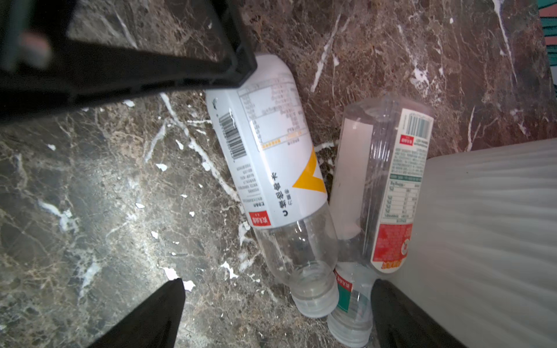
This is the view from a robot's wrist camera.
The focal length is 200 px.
Imagine someone sliding the bin at (482, 225) over to the orange chevron at (312, 179). Right or left, in the image?
Left
Quick question: up or down in the image to get the gripper closer to the orange chevron at (312, 179)?
Up
Will moving the gripper forward by 5 in undershoot the orange chevron at (312, 179) at the fingertips? (yes/no)
No
